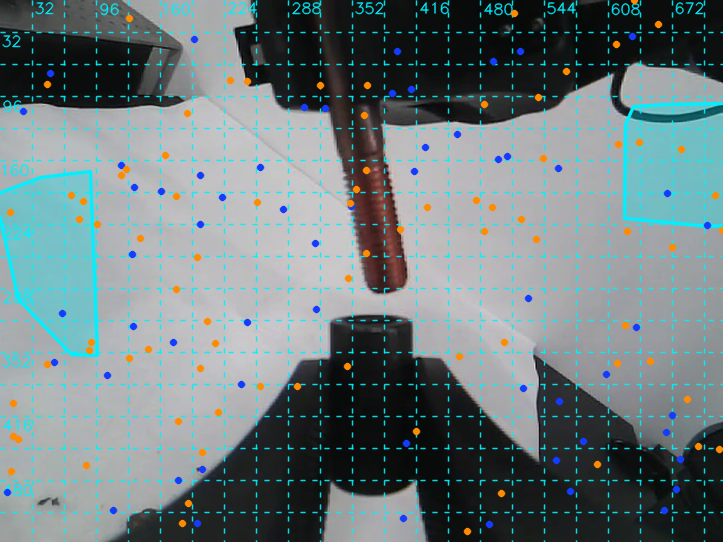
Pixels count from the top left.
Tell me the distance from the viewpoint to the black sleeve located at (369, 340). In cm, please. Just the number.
10.7

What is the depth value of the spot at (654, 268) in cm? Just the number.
68.8

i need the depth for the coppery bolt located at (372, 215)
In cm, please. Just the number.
10.8

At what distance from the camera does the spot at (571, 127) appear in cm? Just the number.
67.1

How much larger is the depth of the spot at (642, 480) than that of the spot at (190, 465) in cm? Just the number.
30.6

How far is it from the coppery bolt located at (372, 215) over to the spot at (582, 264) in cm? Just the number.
66.6

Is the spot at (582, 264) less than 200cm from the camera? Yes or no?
Yes

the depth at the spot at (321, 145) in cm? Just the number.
78.2

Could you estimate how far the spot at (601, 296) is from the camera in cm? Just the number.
71.7

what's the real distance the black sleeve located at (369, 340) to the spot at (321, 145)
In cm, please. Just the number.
69.6

